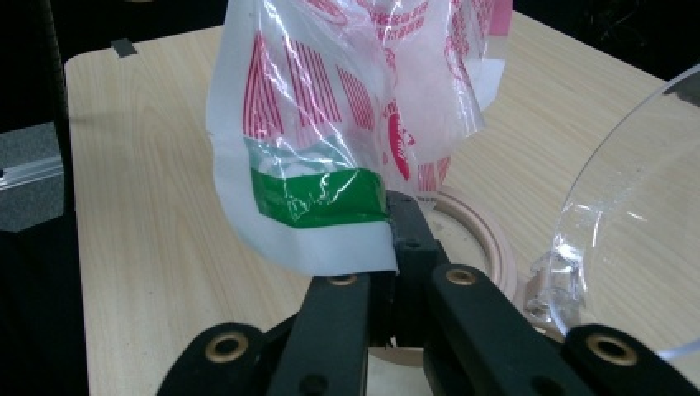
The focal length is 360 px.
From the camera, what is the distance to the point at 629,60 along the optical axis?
158.8 cm

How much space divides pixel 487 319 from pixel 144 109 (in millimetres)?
390

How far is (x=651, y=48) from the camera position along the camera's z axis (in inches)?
58.78

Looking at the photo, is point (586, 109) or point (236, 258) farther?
point (586, 109)

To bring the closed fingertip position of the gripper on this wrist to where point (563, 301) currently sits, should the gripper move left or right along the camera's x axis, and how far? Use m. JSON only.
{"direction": "right", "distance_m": 0.057}

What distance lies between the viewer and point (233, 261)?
0.801 feet

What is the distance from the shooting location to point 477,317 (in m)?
0.063

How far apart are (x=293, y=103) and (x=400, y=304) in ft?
0.173

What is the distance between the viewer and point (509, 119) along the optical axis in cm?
35.7

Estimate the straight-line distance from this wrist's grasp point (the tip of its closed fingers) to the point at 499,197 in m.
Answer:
0.208

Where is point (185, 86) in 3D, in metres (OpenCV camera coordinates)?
(-0.177, -0.120, 0.386)

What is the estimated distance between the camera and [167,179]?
29.5cm

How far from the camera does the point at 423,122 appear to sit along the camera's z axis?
5.17 inches

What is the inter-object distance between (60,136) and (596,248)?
0.416 meters

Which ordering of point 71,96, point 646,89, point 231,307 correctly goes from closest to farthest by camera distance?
point 231,307
point 71,96
point 646,89

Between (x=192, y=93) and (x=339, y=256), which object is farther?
(x=192, y=93)

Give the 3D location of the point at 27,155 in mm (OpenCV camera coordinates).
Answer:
(-1156, -149, 1278)

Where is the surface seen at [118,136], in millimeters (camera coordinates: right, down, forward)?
(-214, -57, 330)

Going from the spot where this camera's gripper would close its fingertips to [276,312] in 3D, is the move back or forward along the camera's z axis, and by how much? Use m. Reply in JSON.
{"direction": "forward", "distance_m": 0.109}

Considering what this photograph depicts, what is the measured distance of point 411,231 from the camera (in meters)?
0.090

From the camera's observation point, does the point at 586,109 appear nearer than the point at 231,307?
No

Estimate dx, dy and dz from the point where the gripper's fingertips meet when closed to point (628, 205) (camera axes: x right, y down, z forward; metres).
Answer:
(0.084, -0.004, 0.006)

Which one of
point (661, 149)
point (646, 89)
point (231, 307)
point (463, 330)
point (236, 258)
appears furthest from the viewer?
point (646, 89)

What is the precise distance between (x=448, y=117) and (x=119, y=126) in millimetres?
331

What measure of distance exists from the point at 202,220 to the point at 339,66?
0.706 ft

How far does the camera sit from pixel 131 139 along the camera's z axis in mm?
327

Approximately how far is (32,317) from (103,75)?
267 millimetres
